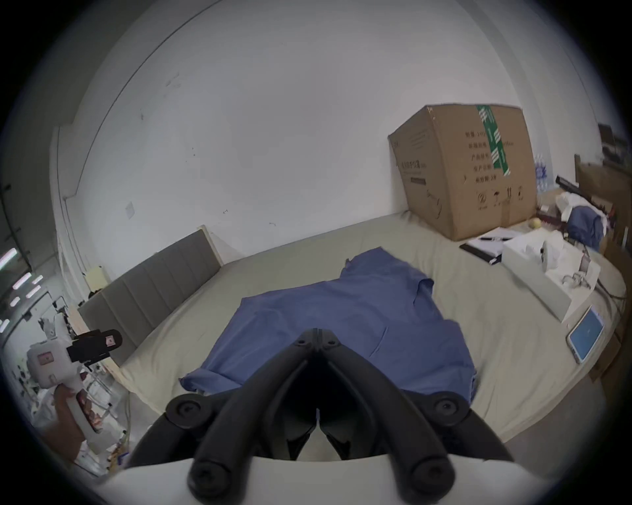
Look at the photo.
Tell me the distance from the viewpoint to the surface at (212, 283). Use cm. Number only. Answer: 109.4
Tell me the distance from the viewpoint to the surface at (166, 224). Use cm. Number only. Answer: 142.9
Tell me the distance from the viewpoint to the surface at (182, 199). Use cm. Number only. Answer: 131.0
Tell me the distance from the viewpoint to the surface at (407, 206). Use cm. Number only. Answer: 112.1
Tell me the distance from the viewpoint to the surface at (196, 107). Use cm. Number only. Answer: 97.8
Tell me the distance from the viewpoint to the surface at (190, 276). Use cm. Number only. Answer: 110.9
